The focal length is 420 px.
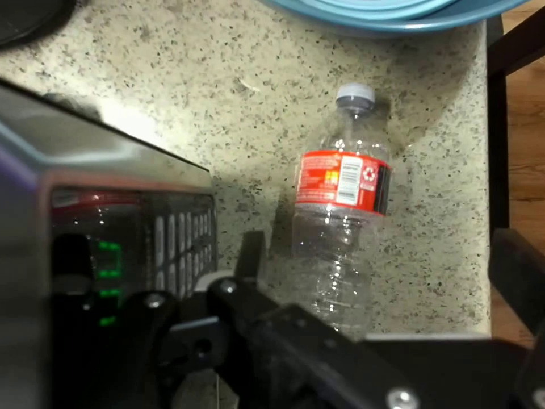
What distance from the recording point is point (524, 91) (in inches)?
45.98

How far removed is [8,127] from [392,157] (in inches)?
11.89

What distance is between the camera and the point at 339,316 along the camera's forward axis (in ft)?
1.117

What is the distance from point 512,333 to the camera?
1172 mm

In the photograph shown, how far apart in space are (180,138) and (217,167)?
3.6cm

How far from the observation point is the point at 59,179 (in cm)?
8.5

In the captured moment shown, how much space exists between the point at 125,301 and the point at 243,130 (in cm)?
24.5

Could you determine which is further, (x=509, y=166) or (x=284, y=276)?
(x=509, y=166)

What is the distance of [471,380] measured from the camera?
81 mm

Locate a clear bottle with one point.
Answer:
(342, 181)

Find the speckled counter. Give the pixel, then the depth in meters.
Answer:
(441,250), 0.339 meters

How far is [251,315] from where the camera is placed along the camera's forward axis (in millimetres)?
99

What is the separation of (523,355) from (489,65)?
3.836ft

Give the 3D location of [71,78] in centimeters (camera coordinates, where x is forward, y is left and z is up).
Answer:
(33.5, 15.5, 9.7)

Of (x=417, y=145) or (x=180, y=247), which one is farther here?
(x=417, y=145)

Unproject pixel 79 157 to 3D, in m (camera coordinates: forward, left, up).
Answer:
(0.096, 0.043, 0.010)

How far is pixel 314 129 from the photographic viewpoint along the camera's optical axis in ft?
1.111

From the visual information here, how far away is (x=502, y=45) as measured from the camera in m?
0.988

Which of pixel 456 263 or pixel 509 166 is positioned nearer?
pixel 456 263
